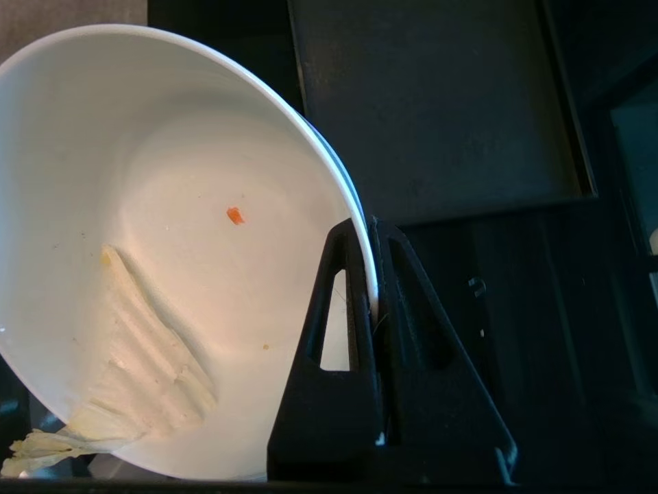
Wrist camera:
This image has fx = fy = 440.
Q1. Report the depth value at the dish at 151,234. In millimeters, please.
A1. About 182mm from the camera.

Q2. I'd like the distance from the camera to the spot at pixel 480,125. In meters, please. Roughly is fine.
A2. Roughly 0.42m from the viewpoint.

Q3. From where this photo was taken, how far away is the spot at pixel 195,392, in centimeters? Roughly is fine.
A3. About 17cm.

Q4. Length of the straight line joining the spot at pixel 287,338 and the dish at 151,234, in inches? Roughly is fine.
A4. They're about 3in apart.

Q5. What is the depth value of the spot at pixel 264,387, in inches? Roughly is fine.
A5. About 7in from the camera.

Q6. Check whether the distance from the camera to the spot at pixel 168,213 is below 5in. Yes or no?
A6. no

